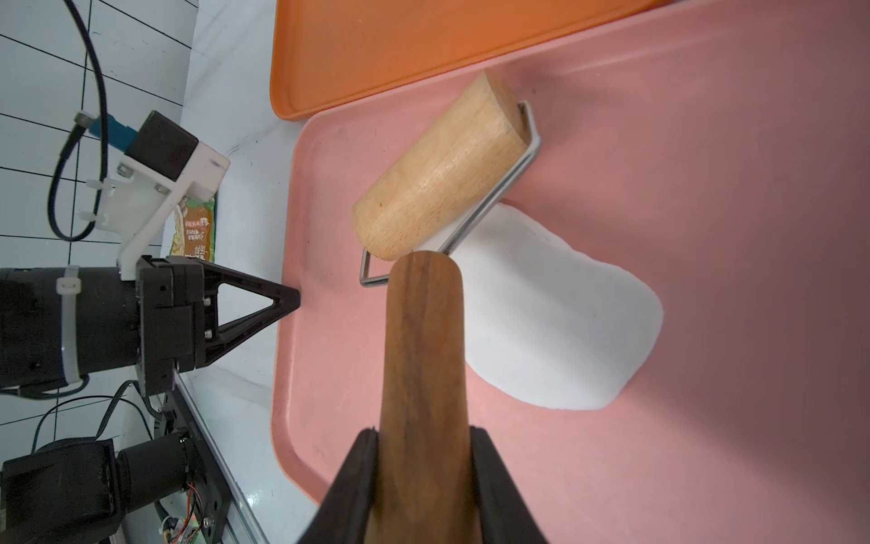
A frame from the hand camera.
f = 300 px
Is the pale wooden roller small enough across to fit a 20mm opening? (Y/N)

N

What is the longest dimension of the pale wooden roller? Measure in mm. Number only.

98

